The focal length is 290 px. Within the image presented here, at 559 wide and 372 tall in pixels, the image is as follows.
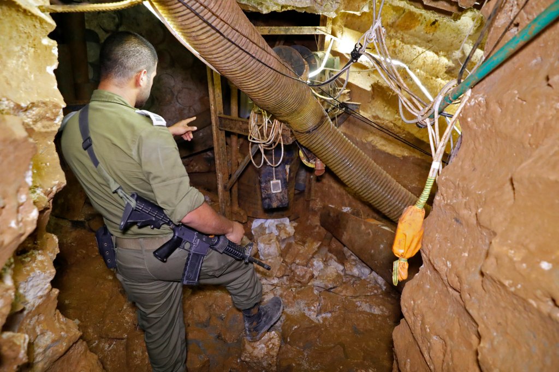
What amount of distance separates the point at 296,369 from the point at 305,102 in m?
2.57

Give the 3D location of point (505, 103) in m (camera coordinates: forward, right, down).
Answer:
(0.98, 0.76, -0.28)

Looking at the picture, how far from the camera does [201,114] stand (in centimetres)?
495

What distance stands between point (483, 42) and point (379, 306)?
3191 millimetres

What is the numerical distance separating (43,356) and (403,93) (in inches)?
169

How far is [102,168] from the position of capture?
1809mm

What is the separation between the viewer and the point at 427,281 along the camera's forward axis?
1287 mm

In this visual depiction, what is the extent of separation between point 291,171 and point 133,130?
2463mm

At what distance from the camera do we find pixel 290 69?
8.26 ft

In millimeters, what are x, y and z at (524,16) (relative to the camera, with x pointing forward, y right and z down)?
(973, 816, -563)

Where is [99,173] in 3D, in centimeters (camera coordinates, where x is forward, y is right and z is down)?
(184, -114, -8)

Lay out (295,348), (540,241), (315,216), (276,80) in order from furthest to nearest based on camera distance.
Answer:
1. (315,216)
2. (295,348)
3. (276,80)
4. (540,241)

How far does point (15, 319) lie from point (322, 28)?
3.37 metres

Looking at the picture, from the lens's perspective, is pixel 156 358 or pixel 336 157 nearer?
pixel 156 358

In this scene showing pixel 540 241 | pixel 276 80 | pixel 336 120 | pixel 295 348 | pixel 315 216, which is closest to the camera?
pixel 540 241

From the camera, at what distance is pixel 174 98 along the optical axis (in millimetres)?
4949

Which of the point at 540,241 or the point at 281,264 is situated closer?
the point at 540,241

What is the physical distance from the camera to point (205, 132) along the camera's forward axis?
5.10m

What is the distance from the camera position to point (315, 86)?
2385 millimetres

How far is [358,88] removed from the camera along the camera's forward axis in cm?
414

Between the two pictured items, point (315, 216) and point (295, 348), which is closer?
point (295, 348)

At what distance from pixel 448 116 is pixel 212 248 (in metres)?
1.83

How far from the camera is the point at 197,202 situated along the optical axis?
6.41ft
